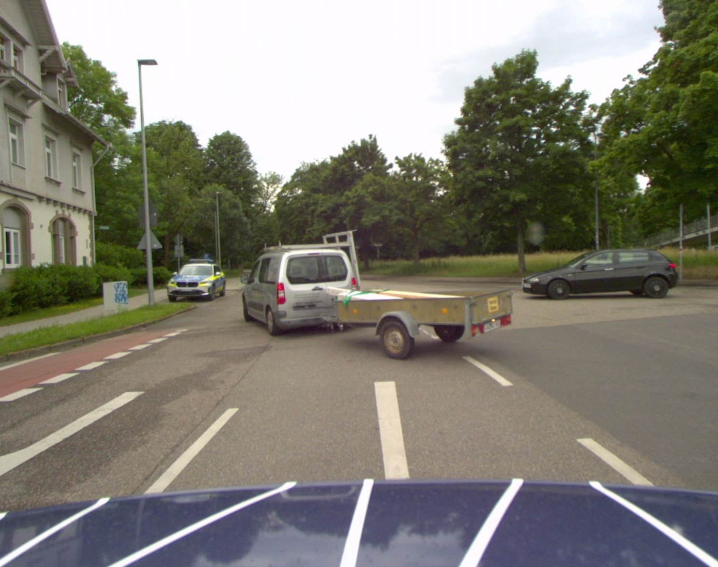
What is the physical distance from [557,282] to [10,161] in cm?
2064

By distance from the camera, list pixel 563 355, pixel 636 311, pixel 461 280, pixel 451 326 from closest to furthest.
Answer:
pixel 451 326, pixel 563 355, pixel 636 311, pixel 461 280

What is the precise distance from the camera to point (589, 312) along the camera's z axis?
35.8 feet

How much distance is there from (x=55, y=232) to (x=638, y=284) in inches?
962

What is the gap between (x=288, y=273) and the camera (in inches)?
335

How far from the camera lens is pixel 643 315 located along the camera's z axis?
32.8 feet

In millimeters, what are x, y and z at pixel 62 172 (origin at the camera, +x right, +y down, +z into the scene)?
(-14633, -5507, 21921)

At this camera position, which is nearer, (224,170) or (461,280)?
(461,280)

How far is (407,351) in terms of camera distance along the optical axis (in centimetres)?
620

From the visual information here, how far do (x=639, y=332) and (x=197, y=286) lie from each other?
16.0m

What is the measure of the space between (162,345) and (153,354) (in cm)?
87

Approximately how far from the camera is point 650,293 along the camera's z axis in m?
12.0

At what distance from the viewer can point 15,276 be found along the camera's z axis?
16.1 metres

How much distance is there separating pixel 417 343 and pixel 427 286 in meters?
17.7

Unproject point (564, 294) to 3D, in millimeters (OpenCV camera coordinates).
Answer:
(6010, 299, 12693)

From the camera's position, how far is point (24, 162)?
18.4 m

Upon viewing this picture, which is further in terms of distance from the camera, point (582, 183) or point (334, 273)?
point (582, 183)

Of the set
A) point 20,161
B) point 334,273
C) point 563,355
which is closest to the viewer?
point 563,355

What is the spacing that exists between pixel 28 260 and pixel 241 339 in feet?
49.3

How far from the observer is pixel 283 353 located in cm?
805

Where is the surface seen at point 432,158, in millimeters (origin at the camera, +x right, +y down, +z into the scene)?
(6077, -10301, 35587)

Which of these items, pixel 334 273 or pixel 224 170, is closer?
pixel 334 273

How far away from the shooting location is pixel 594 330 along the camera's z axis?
27.8ft
